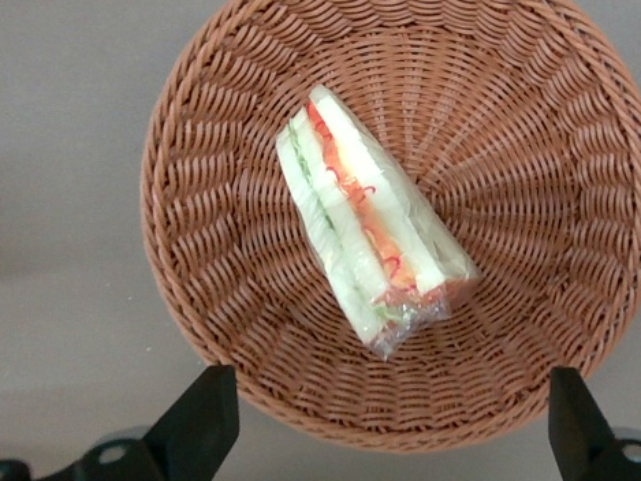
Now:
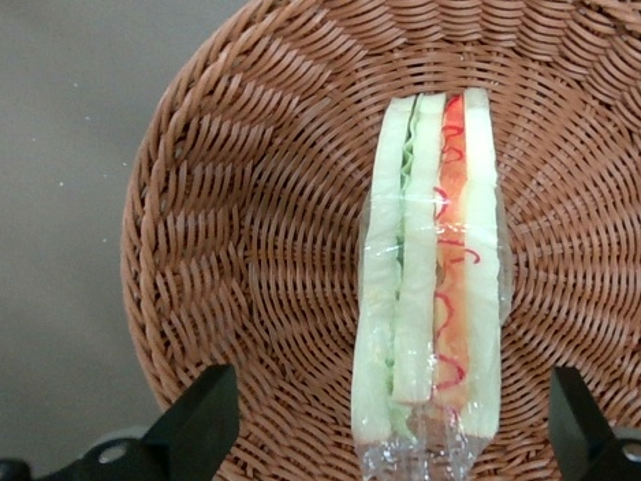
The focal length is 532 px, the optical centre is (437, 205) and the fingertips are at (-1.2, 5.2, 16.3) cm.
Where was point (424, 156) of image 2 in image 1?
[311, 155]
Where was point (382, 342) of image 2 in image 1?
[346, 279]
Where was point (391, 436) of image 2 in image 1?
[385, 328]
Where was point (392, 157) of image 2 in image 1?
[294, 172]
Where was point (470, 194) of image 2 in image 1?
[347, 155]
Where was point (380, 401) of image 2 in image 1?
[366, 310]
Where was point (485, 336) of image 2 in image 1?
[399, 226]
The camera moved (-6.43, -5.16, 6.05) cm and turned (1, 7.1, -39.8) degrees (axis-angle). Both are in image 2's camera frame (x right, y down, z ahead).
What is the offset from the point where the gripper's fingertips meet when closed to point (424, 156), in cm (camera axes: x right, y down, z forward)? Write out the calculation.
Same point in image 1: (311, 155)
Lens distortion: small
With the camera's turn undone = (311, 155) rotated by (-1, -7.1, 39.8) degrees = (306, 69)
Disparity in x = 306 - 424 = -118 px
Pixels from centre = 306 - 437 = -131 px
Depth = (focal length * move right - pixels from centre * move ahead) / disparity = (532 * (-6.43) - (-131) * 6.05) / (-118) = (-3420.76 - (-792.55)) / (-118) = -2628.21 / (-118) = 22.3 cm
Right of the camera = (x - centre x) * depth / focal length = (424 - 437) * 22.3 / 532 = -0.5 cm
Down from the camera = (y - centre y) * depth / focal length = (156 - 205) * 22.3 / 532 = -2.1 cm
Offset = (right, down, depth) - fingertips = (-0.5, -2.1, 22.3) - (-1.2, 5.2, 16.3) = (0.7, -7.3, 6.0) cm
Would the fingertips close on that exact spot? no
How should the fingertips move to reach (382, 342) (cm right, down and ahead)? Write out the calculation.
Same point in image 1: (346, 279)
Lens distortion: small
With the camera's turn undone = (346, 279) rotated by (-1, -7.1, 39.8) degrees = (251, 190)
Disparity in y = 190 - 342 = -152 px
Pixels from centre = 190 - 205 = -15 px
Depth = (focal length * move down - pixels from centre * move ahead) / disparity = (532 * (-5.16) - (-15) * 6.05) / (-152) = (-2745.12 - (-90.75)) / (-152) = -2654.37 / (-152) = 17.5 cm
Right of the camera = (x - centre x) * depth / focal length = (382 - 437) * 17.5 / 532 = -1.8 cm
Down from the camera = (y - centre y) * depth / focal length = (342 - 205) * 17.5 / 532 = 4.5 cm
Offset = (right, down, depth) - fingertips = (-1.8, 4.5, 17.5) - (-1.2, 5.2, 16.3) = (-0.6, -0.7, 1.2) cm
Would the fingertips close on that exact spot? maybe
